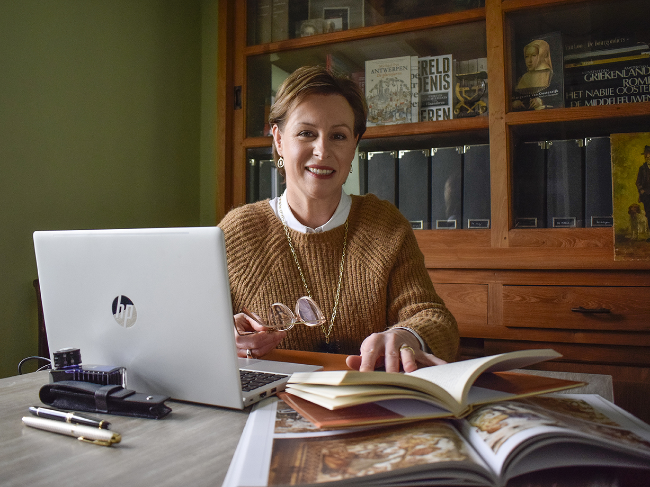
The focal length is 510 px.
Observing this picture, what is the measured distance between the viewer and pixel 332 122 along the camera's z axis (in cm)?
135

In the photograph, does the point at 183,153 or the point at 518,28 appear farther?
the point at 183,153

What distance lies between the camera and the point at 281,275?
1.28 metres

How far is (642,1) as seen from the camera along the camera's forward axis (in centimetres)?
169

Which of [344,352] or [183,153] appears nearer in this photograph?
[344,352]

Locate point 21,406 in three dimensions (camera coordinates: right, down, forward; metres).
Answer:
(-0.41, 0.22, 0.69)

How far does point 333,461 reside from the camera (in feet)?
1.42

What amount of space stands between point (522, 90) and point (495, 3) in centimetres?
32

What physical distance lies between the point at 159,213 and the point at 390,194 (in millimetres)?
1031

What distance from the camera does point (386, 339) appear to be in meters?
0.81

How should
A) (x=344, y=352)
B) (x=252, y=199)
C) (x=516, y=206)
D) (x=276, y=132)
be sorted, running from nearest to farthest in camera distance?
(x=344, y=352), (x=276, y=132), (x=516, y=206), (x=252, y=199)

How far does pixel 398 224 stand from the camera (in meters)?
1.35

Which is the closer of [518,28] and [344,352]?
[344,352]

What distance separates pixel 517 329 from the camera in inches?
64.5

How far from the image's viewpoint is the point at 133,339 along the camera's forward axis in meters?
0.68

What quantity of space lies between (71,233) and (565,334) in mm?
1432

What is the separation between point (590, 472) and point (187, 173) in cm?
223

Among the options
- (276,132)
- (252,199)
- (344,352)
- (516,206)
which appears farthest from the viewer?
(252,199)

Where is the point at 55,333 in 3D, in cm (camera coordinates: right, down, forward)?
(-40, 14, 77)

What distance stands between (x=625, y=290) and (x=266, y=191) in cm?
138

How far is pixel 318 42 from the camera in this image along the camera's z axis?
6.85ft

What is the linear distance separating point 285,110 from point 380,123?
2.24 feet

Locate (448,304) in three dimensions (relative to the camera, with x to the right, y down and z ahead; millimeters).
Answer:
(418, 207, 1731)
